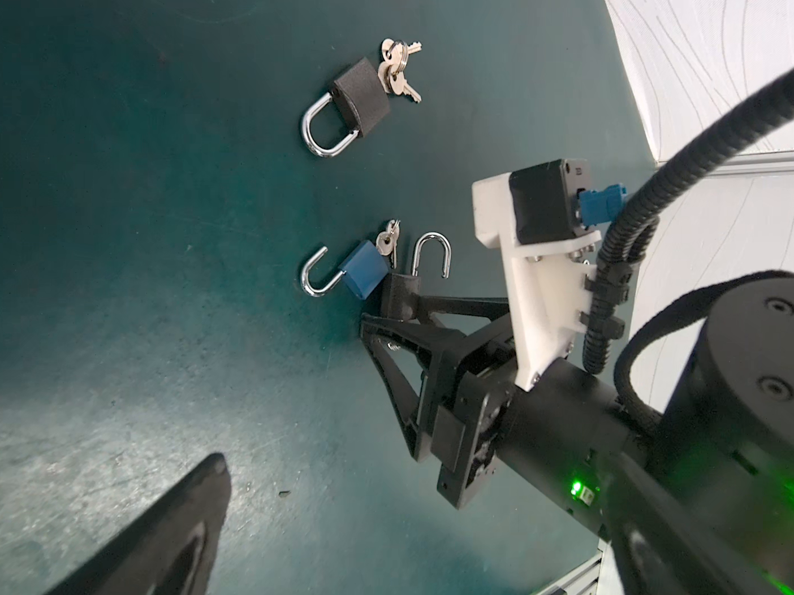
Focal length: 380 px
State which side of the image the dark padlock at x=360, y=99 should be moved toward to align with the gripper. Right.
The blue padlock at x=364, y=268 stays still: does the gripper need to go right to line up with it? No.
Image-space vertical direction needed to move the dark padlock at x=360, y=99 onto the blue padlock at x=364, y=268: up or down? Down.
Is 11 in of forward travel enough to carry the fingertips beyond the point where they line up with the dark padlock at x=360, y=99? Yes.
